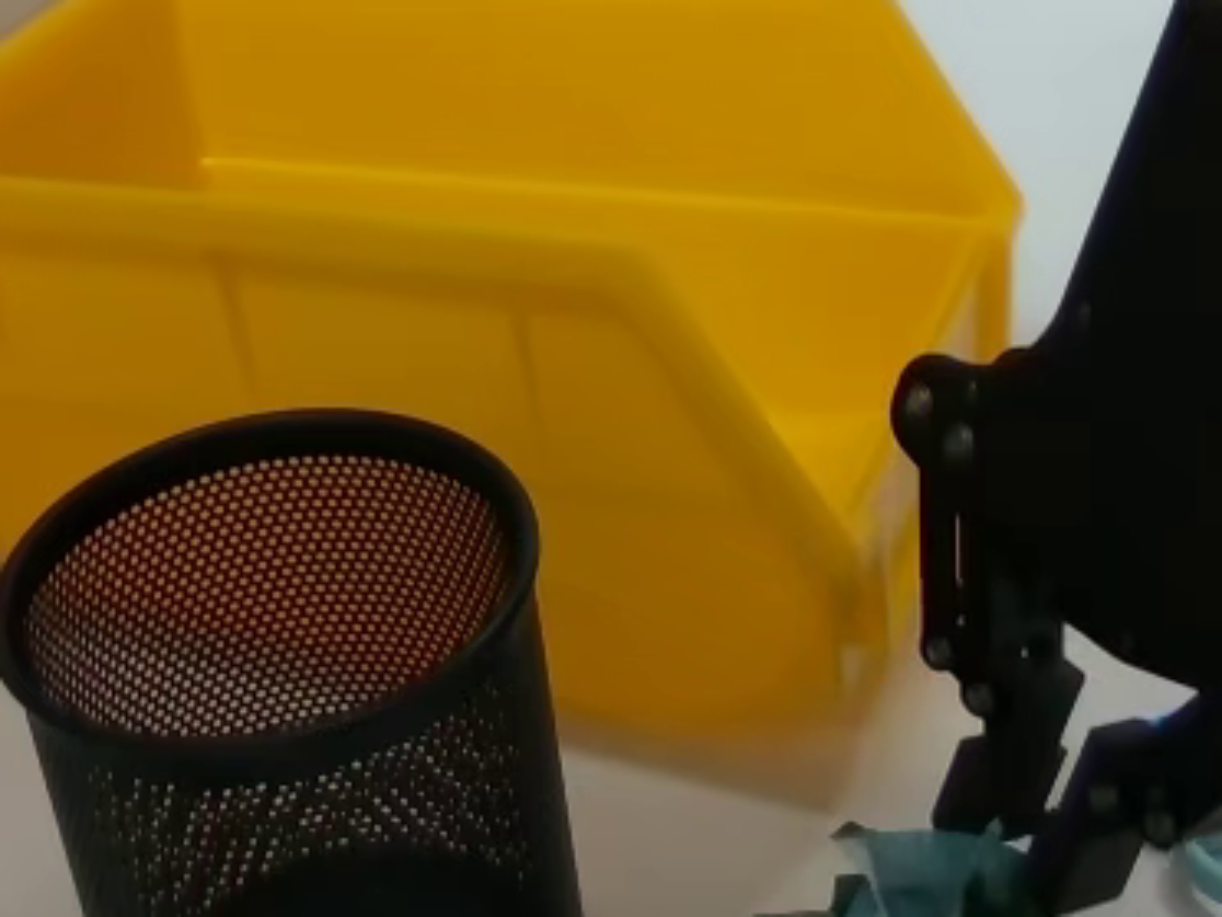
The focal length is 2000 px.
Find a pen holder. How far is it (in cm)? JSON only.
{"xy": [290, 757], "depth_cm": 26.1}
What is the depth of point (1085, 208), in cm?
56.2
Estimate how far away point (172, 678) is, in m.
0.34
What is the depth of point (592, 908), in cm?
36.3
